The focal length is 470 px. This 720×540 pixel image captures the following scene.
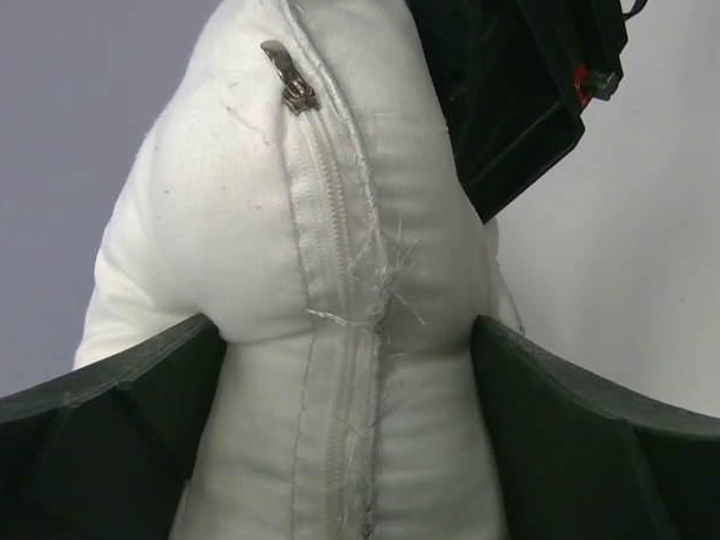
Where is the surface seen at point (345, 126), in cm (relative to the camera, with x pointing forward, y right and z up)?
(13.0, -0.4, 4.0)

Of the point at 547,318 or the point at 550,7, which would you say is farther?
the point at 547,318

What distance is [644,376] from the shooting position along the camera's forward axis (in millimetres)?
480

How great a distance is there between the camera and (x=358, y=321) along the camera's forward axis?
0.128 metres

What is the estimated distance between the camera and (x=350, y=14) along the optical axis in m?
0.131

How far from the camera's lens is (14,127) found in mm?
464

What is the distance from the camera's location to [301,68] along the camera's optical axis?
0.430 ft

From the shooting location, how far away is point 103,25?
0.531m

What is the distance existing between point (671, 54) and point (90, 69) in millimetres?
692

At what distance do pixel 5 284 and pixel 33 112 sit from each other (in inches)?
7.09

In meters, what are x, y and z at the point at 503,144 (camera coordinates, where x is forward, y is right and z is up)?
(0.163, 0.050, 0.044)

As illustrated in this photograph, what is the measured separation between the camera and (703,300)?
0.476 m

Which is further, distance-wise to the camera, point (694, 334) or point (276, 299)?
point (694, 334)

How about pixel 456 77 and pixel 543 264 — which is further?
pixel 543 264

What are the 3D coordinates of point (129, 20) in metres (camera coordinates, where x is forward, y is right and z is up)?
(0.557, -0.279, 0.301)

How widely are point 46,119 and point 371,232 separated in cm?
51.5

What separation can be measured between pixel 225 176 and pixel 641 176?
0.556 metres

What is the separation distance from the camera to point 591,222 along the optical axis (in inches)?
21.72

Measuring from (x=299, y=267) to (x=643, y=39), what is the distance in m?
0.661

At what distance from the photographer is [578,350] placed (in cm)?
51.6

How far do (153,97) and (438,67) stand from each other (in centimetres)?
56.8
